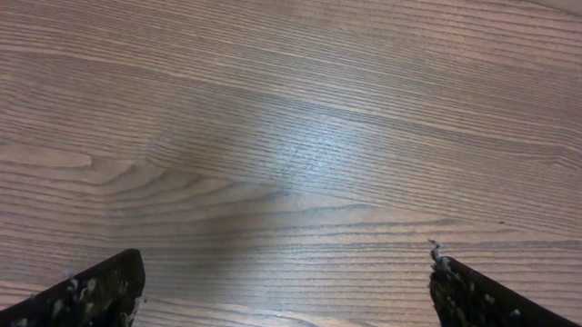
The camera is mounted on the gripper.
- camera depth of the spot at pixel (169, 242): 11.0 inches
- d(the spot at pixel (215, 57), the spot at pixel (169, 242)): 7.2 inches
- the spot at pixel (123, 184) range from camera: 10.8 inches
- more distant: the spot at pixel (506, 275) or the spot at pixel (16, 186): the spot at pixel (506, 275)
